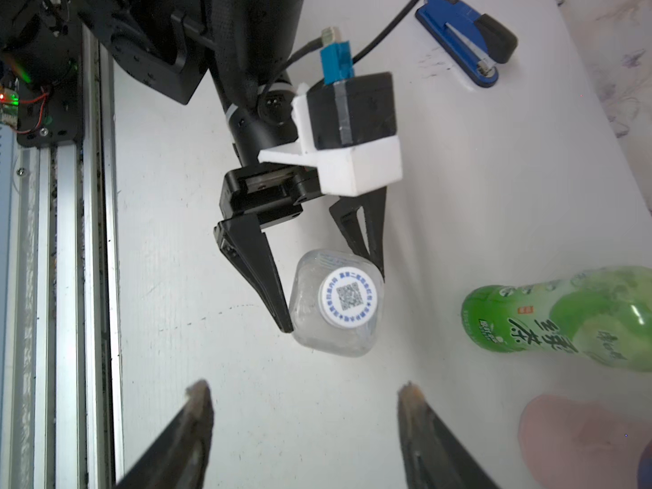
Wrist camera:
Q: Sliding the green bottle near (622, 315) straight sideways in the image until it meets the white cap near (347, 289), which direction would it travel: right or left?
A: Left.
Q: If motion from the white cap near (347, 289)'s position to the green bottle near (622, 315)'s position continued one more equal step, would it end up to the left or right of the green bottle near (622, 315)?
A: Right.
